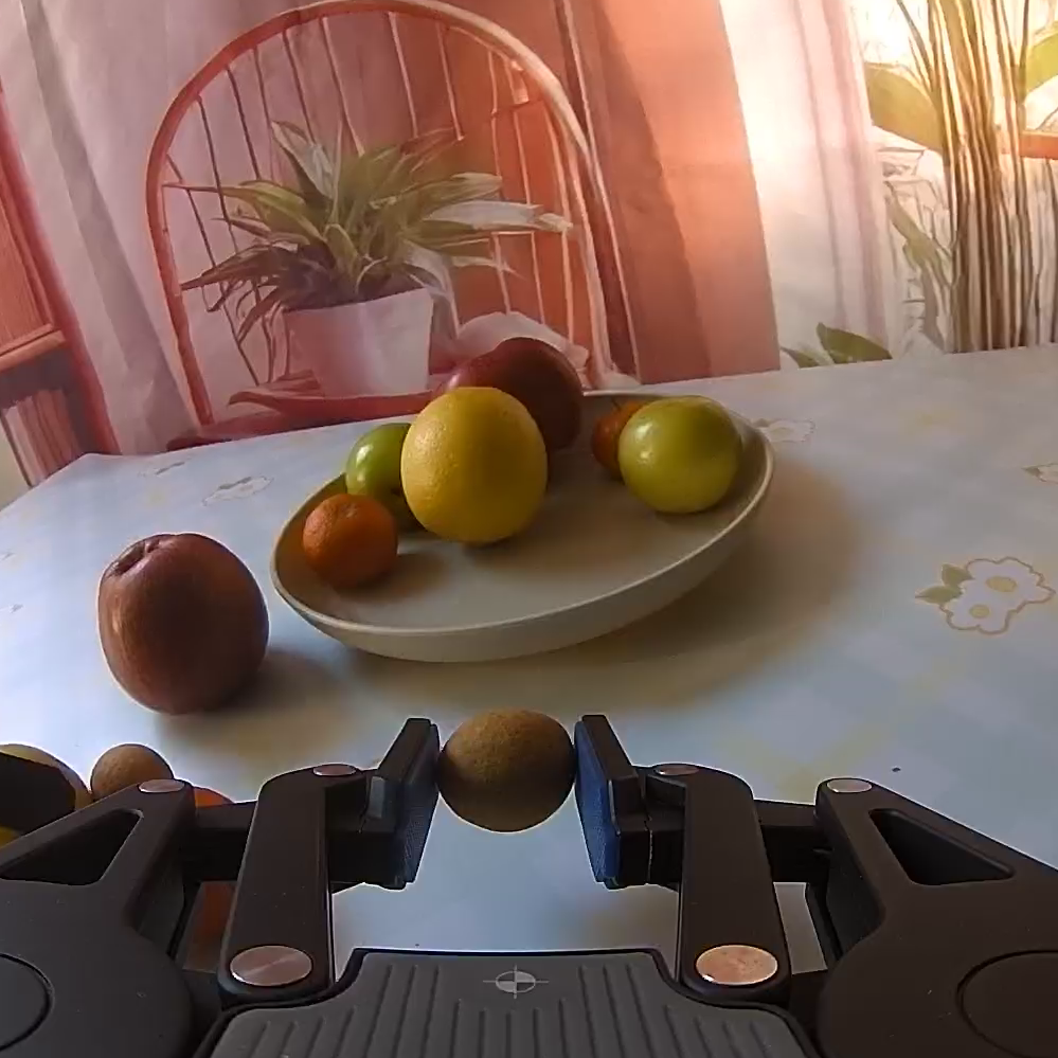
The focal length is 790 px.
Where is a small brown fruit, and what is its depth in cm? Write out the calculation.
Location: (508, 768)
Opposite edges: (507, 710), (507, 832)
Size in the image = 832 − 710 = 122 px
Physical size ≈ 2.1 cm
Depth = focal length × physical size ÷ size in the image = 790 × 2.1 ÷ 122 = 13.6 cm
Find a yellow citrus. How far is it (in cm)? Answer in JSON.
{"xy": [474, 466], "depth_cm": 28.3}
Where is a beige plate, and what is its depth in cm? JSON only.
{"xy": [543, 625], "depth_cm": 22.1}
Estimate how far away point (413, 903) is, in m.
0.172
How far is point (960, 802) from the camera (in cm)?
15.6
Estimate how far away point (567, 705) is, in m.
0.224
